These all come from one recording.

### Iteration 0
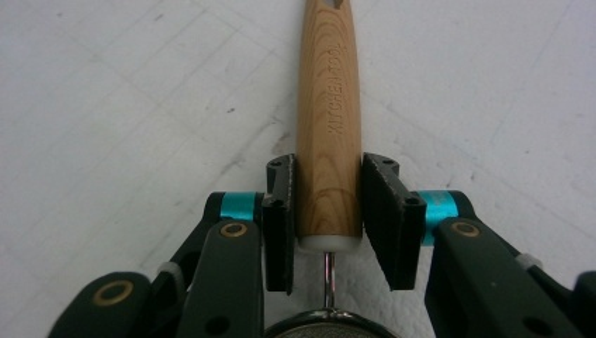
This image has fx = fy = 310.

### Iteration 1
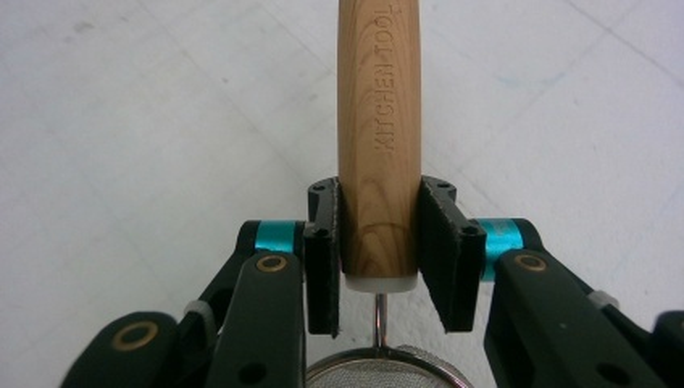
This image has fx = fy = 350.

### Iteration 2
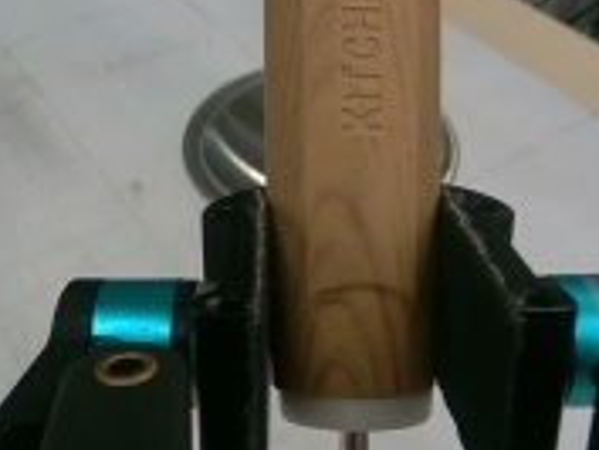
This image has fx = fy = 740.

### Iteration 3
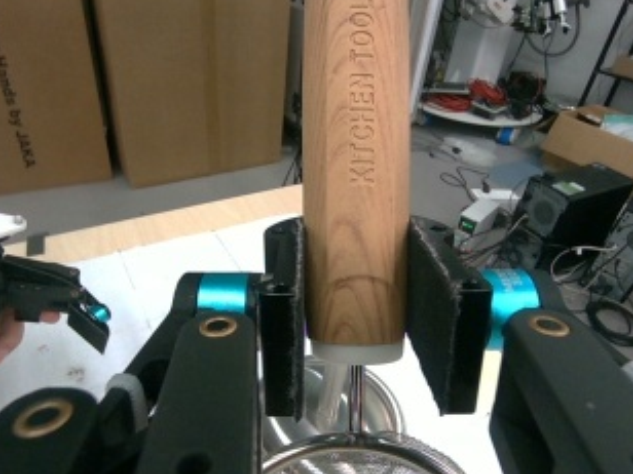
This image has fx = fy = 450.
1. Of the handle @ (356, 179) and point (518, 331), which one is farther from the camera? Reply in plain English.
It's the handle @ (356, 179).
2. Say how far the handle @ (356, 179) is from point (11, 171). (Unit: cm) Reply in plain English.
That's roughly 205.9 cm.
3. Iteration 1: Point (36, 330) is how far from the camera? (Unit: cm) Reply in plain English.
I'd estimate 13.1 cm.
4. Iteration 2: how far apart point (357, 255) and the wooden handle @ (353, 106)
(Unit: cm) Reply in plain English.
It's about 1.9 cm.
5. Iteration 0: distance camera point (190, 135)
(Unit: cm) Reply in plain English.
It's 11.7 cm away.
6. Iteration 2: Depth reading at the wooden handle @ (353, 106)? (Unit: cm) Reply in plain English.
9.4 cm from the camera.
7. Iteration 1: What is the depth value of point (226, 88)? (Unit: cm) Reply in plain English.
16.8 cm or so.
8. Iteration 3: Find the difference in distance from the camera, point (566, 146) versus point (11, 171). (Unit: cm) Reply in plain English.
Roughly 57.9 cm.
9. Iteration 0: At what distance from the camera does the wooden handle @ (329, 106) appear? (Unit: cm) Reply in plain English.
9.4 cm, roughly.
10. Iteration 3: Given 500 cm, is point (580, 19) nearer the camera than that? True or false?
True.
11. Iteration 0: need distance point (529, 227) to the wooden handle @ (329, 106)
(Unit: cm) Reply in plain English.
Close to 8.5 cm.
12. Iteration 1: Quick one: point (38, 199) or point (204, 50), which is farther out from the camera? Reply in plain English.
I'd go with point (204, 50).
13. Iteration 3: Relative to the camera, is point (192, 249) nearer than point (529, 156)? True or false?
True.
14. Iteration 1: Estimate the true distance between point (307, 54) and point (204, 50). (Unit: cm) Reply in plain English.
Roughly 5.2 cm in a straight line.
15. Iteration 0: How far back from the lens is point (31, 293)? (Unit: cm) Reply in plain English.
I'd estimate 9.8 cm.
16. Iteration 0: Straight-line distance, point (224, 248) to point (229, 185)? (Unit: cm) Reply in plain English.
5.1 cm
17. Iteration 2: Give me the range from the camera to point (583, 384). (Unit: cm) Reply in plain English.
It's 7.5 cm away.
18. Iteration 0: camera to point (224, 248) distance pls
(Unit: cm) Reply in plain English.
I'd say 6.2 cm.
